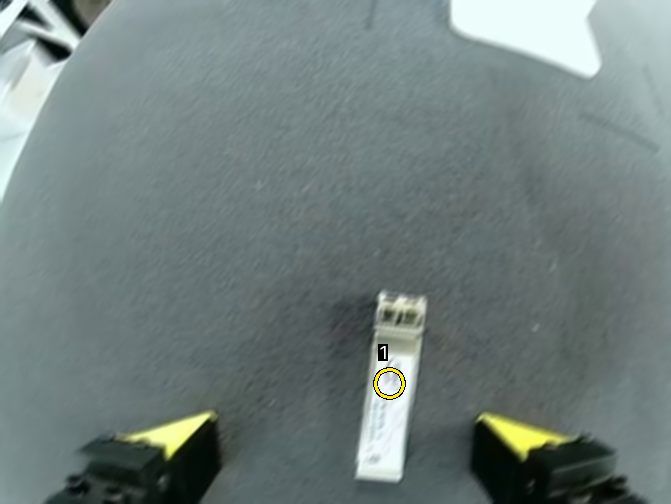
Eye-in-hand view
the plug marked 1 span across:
0.014 m
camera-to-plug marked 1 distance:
0.100 m
